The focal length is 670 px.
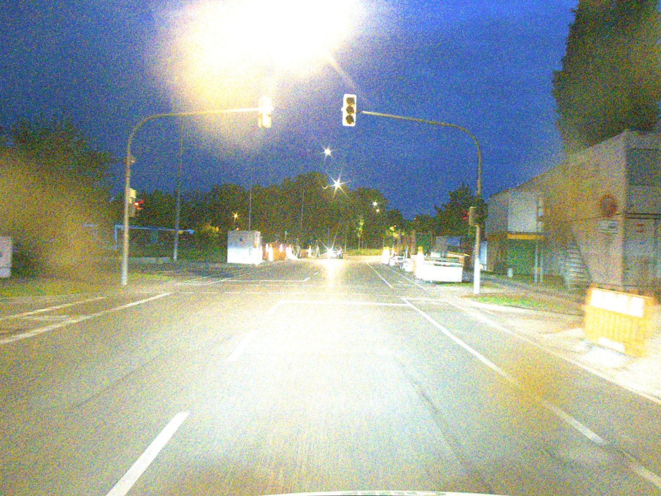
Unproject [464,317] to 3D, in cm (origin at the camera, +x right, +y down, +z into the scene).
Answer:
(289, 144, 1432)

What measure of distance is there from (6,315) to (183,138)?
1389 inches

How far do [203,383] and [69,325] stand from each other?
5789mm

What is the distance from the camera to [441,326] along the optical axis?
41.2 ft

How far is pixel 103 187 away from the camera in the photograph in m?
32.3

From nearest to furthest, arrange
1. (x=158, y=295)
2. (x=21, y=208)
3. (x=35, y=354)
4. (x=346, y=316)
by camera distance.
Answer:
(x=35, y=354), (x=346, y=316), (x=158, y=295), (x=21, y=208)

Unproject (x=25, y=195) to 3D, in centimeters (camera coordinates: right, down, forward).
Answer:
(-1131, -185, 2525)

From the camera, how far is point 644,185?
75.5 feet

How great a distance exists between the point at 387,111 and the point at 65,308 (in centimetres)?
1303

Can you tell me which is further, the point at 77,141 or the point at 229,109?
the point at 77,141

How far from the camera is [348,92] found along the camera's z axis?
2344cm

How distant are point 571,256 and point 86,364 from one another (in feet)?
79.7

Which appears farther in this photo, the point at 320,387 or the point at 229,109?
the point at 229,109

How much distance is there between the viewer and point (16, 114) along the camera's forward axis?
30320mm

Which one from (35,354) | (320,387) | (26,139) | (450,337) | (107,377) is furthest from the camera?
(26,139)

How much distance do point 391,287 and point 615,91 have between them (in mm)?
16672

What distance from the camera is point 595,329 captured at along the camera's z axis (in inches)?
407

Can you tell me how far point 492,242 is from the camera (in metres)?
48.5

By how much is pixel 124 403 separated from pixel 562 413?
410 centimetres

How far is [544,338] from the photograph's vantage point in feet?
38.0

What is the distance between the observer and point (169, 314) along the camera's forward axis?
14.0m

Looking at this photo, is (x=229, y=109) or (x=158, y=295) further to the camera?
(x=229, y=109)

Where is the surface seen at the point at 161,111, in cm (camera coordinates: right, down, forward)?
(-592, -456, 2369)
